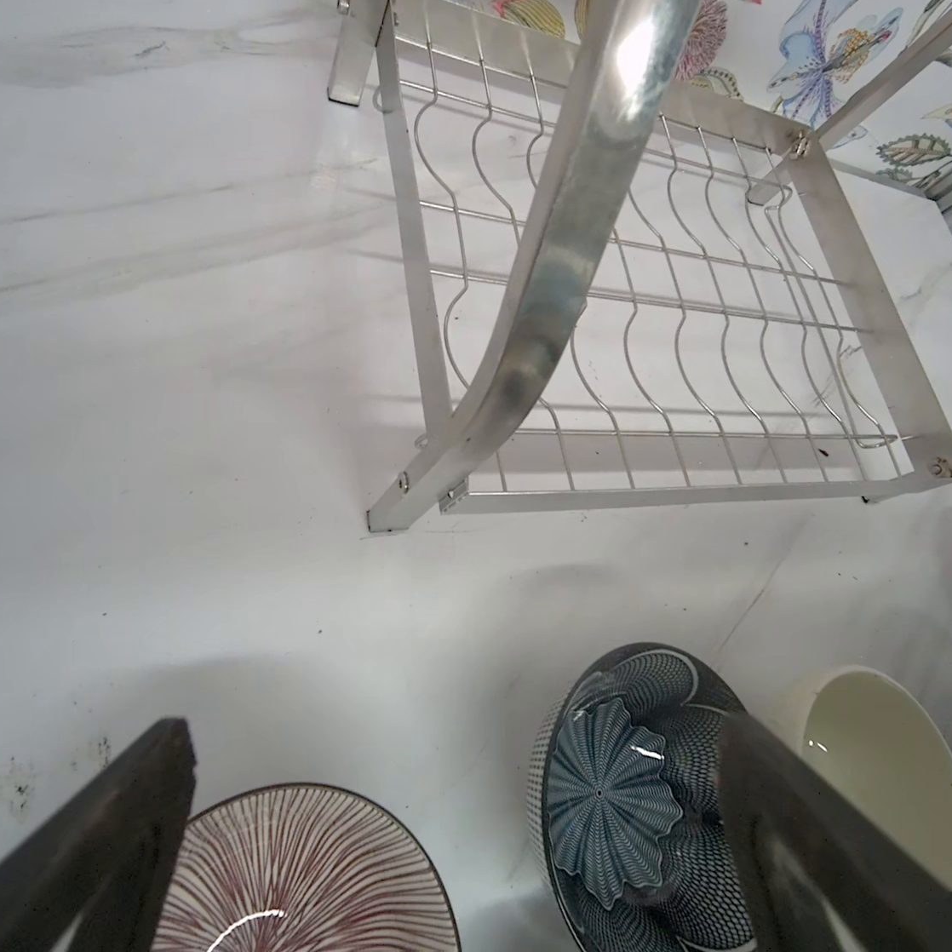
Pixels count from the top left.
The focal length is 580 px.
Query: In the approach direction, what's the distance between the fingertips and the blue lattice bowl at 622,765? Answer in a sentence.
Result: The fingertips would draw even with the blue lattice bowl at 622,765 after a forward move of 11.1 cm.
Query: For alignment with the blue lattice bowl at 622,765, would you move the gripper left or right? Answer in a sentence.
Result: In this image, the blue lattice bowl at 622,765 sits on the gripper's right.
